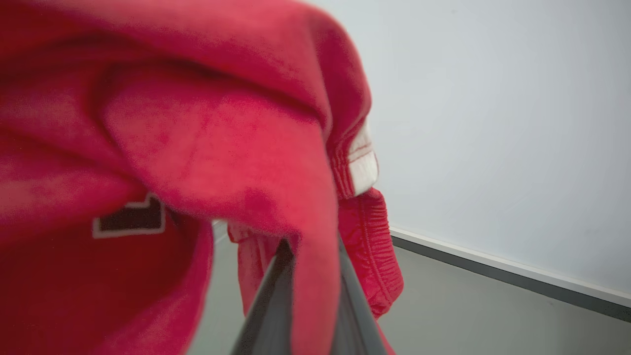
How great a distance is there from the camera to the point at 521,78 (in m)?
0.411

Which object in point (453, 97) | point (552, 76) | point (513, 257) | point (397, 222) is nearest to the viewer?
point (552, 76)

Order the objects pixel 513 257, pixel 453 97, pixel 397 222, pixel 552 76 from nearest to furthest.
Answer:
pixel 552 76 < pixel 453 97 < pixel 513 257 < pixel 397 222

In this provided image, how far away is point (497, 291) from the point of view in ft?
1.863

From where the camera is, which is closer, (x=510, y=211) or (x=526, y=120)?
(x=526, y=120)

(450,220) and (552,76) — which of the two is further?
(450,220)

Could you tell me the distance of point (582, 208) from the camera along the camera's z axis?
0.443 metres

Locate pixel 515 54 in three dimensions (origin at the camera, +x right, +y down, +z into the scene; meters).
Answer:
(0.347, -0.248, 0.399)

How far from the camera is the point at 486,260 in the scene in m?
0.616

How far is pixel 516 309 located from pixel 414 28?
0.646m

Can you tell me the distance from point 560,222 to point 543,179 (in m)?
0.106

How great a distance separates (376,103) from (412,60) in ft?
0.400

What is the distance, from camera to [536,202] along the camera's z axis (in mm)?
493

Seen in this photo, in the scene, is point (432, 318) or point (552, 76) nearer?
point (552, 76)

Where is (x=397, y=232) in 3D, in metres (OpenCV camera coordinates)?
(0.259, 0.110, 0.757)

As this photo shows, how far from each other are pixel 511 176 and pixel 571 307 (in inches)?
12.58

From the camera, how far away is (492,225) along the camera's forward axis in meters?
0.575

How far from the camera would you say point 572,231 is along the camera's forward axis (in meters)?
0.474

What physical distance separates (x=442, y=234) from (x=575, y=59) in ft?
1.504

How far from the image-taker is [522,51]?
1.286 ft

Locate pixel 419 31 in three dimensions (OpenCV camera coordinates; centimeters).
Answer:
(20.9, -33.2, 47.2)

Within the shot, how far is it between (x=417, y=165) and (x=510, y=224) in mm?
250

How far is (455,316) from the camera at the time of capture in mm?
543
